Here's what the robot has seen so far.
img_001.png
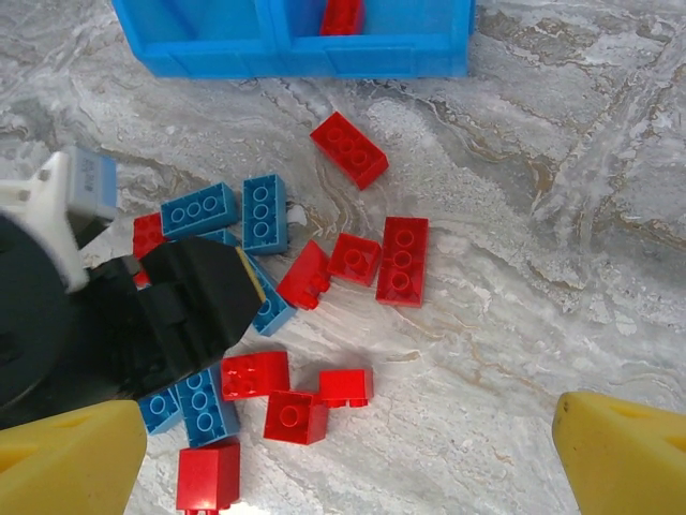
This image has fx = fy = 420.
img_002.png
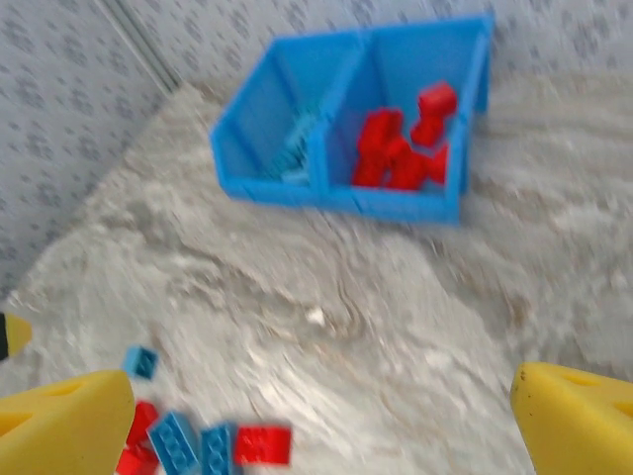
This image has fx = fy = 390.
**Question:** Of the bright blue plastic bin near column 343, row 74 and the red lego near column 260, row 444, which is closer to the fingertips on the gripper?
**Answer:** the red lego

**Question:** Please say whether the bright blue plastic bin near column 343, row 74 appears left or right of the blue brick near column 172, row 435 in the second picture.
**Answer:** right

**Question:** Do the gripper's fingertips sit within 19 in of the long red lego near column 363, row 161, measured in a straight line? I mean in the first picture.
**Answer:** yep

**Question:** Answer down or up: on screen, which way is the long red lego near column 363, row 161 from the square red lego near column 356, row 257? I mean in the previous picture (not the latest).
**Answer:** up

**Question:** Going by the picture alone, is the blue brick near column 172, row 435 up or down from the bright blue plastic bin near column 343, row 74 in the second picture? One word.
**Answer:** down

